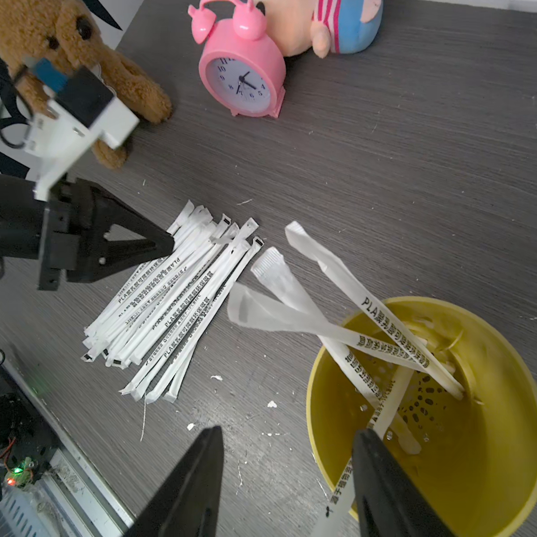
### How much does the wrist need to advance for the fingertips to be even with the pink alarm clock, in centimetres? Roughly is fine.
36 cm

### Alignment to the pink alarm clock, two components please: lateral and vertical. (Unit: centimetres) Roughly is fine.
6 cm left and 13 cm up

